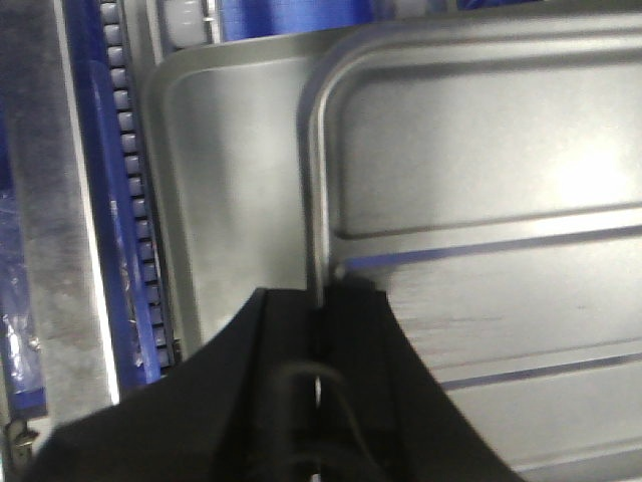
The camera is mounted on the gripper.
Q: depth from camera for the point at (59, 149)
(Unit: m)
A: about 0.223 m
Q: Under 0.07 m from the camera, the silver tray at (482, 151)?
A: no
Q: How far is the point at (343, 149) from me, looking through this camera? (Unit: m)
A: about 0.118 m
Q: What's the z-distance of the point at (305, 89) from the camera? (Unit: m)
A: about 0.111 m
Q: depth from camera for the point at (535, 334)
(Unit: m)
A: about 0.144 m
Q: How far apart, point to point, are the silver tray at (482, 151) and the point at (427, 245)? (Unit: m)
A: about 0.027 m
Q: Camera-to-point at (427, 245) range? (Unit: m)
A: about 0.127 m
